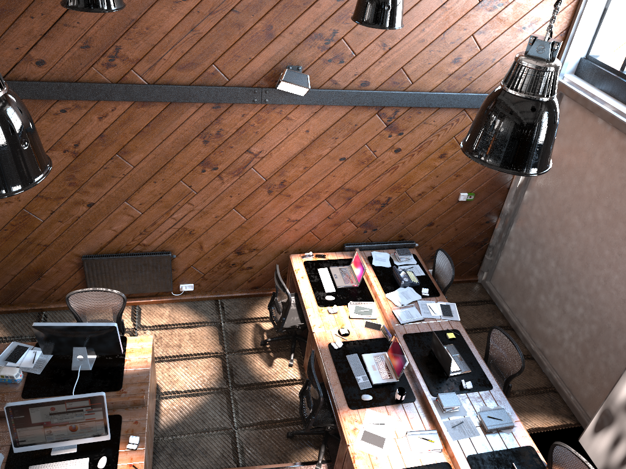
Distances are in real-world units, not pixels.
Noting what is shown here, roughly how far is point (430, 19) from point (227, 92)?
2.23 meters

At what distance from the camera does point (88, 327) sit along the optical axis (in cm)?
482

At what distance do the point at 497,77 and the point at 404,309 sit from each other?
2862 millimetres

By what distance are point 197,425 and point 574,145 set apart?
516cm

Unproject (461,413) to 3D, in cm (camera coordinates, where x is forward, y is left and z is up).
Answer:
(518, -142, -171)

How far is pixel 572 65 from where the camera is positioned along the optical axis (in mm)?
6306

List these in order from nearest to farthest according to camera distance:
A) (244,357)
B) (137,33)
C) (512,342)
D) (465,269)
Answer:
(137,33) → (512,342) → (244,357) → (465,269)

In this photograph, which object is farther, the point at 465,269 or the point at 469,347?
the point at 465,269

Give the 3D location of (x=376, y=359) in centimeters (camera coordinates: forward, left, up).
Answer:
(555, -65, -129)

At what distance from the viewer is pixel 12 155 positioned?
1974mm

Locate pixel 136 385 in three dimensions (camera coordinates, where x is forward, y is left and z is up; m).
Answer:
(5.03, 1.64, -1.40)

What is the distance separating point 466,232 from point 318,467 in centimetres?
381

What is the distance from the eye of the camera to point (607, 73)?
5.89 m

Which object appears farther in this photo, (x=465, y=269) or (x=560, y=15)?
(x=465, y=269)

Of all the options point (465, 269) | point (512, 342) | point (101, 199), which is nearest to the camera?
point (512, 342)

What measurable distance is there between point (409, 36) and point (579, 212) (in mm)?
2748

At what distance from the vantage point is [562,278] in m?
6.44

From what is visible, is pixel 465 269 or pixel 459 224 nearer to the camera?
pixel 459 224

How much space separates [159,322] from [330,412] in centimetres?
256

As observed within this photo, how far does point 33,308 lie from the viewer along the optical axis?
6.58 meters

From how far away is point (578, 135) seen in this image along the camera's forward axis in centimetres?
611

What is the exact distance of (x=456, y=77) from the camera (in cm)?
608

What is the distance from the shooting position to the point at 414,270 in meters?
6.91
